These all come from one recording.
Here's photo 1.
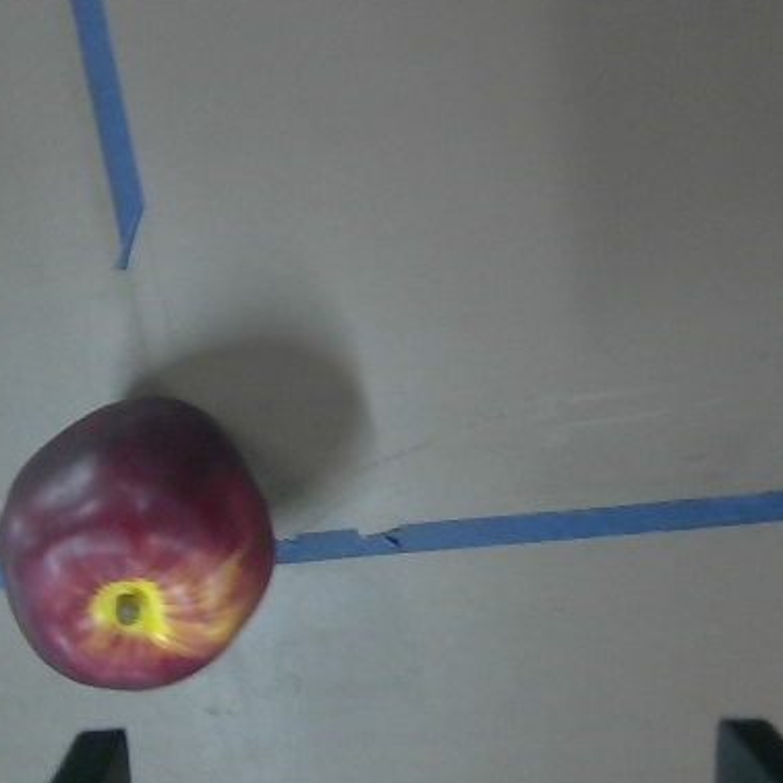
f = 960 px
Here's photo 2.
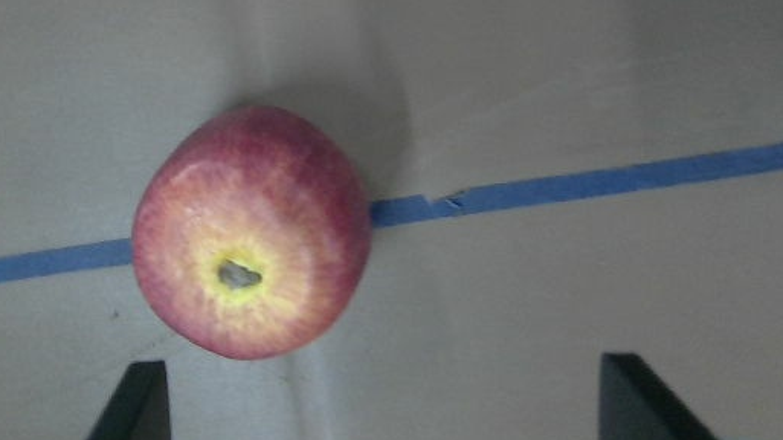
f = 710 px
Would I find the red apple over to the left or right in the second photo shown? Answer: left
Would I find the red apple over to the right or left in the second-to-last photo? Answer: left
